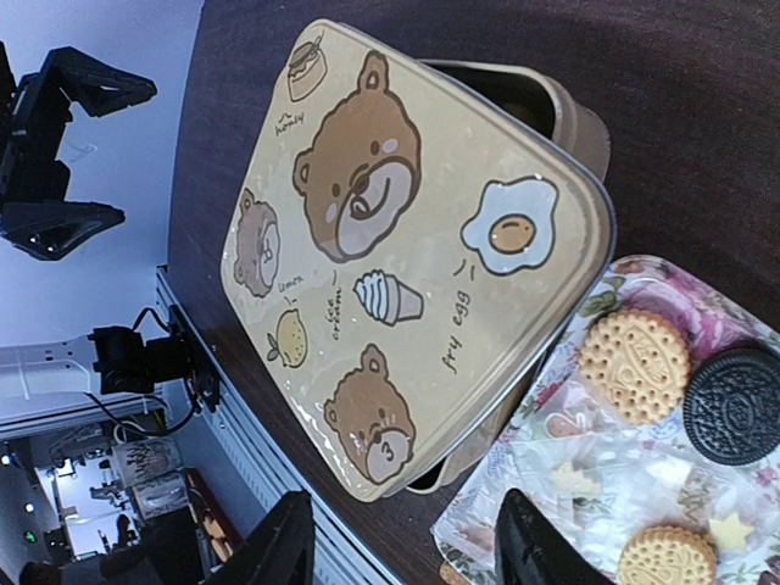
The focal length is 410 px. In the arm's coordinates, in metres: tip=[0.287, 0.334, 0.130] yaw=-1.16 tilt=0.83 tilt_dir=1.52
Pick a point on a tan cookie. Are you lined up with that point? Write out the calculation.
Tan cookie: at (635, 358)
Where the gripper would land, going straight down: (566, 401)
Offset right in the image ≈ 0.028 m
Offset up in the image ≈ 0.022 m
Image right, in the arm's axes = (cos(yaw), sin(yaw)) = (cos(-1.16), sin(-1.16)) = (0.399, -0.917)
Image up, in the arm's axes = (-sin(yaw), cos(yaw)) = (0.917, 0.399)
Move = offset right × image right + offset up × image up = 0.028 × (0.399, -0.917) + 0.022 × (0.917, 0.399) = (0.031, -0.017) m
Goal = tip + move = (0.287, 0.334) + (0.031, -0.017) = (0.318, 0.317) m
Length of the move = √(0.031² + (-0.017)²) = 0.035 m
Lined up (within 0.02 m)? 0.035 ≥ 0.02, so no
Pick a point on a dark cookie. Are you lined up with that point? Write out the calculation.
Dark cookie: at (733, 399)
Where the gripper would land, going straight down: (566, 401)
Offset right in the image ≈ 0.070 m
Offset up in the image ≈ 0.011 m
Image right, in the arm's axes = (cos(yaw), sin(yaw)) = (cos(-1.16), sin(-1.16)) = (0.399, -0.917)
Image up, in the arm's axes = (-sin(yaw), cos(yaw)) = (0.917, 0.399)
Move = offset right × image right + offset up × image up = 0.070 × (0.399, -0.917) + 0.011 × (0.917, 0.399) = (0.038, -0.060) m
Goal = tip + move = (0.287, 0.334) + (0.038, -0.060) = (0.325, 0.274) m
Length of the move = √(0.038² + (-0.060)²) = 0.071 m
Lined up (within 0.02 m)? 0.071 ≥ 0.02, so no
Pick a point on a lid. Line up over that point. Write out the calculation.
Lid: at (416, 243)
Where the gripper would land, going straight down: (566, 401)
Offset right in the image ≈ -0.038 m
Offset up in the image ≈ 0.067 m
Image right, in the arm's axes = (cos(yaw), sin(yaw)) = (cos(-1.16), sin(-1.16)) = (0.399, -0.917)
Image up, in the arm's axes = (-sin(yaw), cos(yaw)) = (0.917, 0.399)
Move = offset right × image right + offset up × image up = -0.038 × (0.399, -0.917) + 0.067 × (0.917, 0.399) = (0.046, 0.062) m
Goal = tip + move = (0.287, 0.334) + (0.046, 0.062) = (0.333, 0.396) m
Length of the move = √(0.046² + 0.062²) = 0.077 m
Lined up already (within 0.02 m)? 0.077 ≥ 0.02, so no
